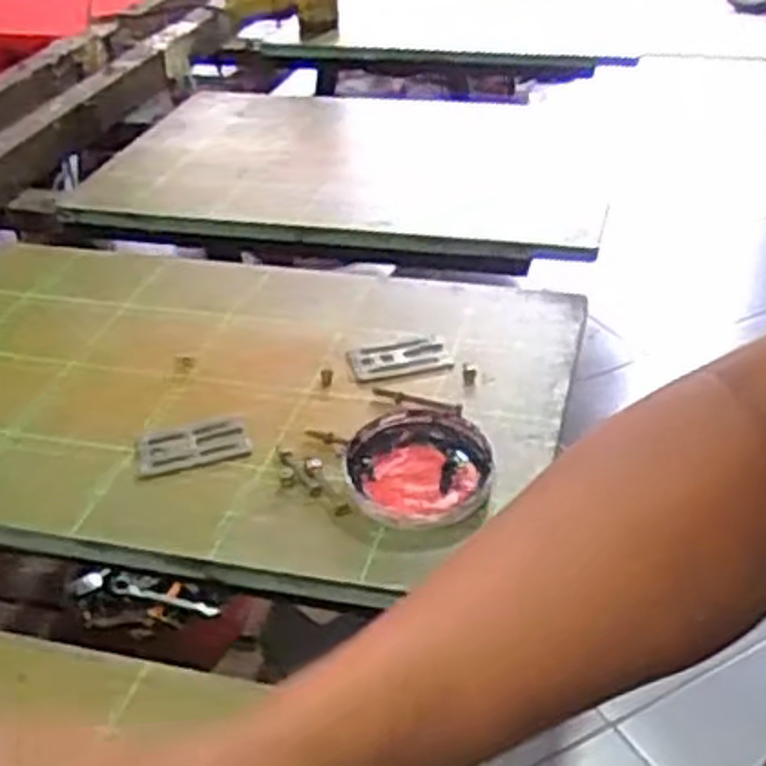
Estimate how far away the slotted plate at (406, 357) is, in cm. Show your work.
Endpoints: (349, 368), (449, 349)
Actual size ~ 8.5 cm
Size in pixels = sqrt((449 - 349)**2 + (368 - 349)**2) = 102 px
Focal length ~ 1050 px
Depth = focal length * actual size / size in pixels = 1050 * 8.5 / 102 = 87.5 cm
